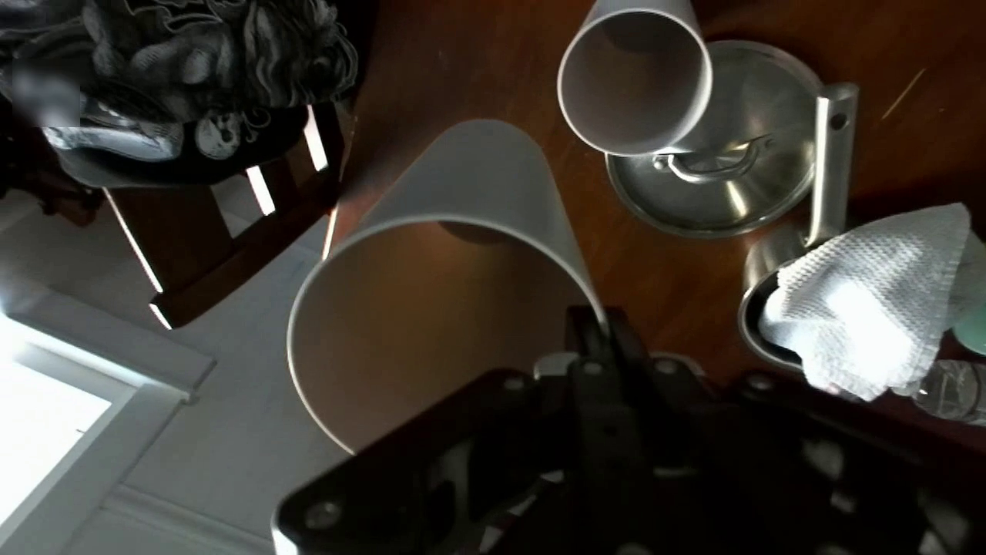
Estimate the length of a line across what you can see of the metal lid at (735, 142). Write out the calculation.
True size ≈ 18.8 cm
Edge pixels: (658, 227), (806, 67)
Apparent size = √((806 − 658)² + (227 − 67)²) = 218 px
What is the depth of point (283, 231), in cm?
61.8
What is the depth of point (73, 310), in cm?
121.2
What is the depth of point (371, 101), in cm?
56.7
